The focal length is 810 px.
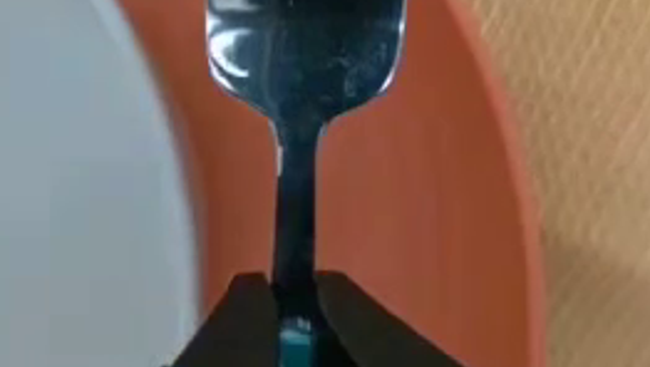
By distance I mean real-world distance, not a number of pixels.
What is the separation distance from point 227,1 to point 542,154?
0.086 meters

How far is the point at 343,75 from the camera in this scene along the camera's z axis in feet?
0.337

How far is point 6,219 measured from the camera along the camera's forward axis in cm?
18.6

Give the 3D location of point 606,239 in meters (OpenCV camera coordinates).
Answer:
(0.053, 0.011, 0.164)

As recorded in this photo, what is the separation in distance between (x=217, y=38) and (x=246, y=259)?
0.084 meters

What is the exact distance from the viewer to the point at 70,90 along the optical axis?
177 millimetres

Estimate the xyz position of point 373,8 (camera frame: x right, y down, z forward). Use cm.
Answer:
(0.6, -2.2, 10.3)

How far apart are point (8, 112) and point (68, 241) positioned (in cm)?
3.4

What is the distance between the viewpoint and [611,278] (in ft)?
0.540

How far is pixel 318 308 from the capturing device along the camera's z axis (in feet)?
0.304

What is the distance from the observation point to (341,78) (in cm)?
10.3

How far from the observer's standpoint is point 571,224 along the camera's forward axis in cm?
16.5

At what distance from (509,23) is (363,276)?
5.9 centimetres

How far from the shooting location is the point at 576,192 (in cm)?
16.4

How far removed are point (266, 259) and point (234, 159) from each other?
0.023m

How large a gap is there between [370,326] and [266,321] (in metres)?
0.011

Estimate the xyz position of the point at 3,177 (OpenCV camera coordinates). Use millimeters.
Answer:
(-77, -1, 184)

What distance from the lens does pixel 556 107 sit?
0.164 m
